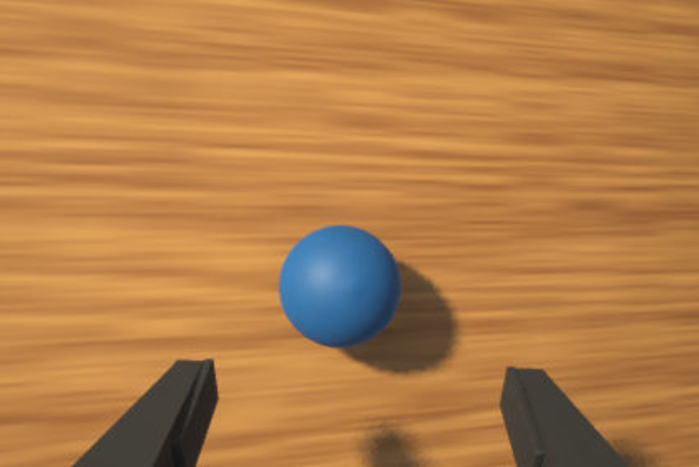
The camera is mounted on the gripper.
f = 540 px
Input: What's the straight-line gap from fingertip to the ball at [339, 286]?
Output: 0.041 meters
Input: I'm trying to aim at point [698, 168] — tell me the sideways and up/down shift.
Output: 0.168 meters to the right, then 0.005 meters up
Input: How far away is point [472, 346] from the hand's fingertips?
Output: 0.104 meters
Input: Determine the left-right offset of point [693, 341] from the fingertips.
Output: 0.161 meters to the right
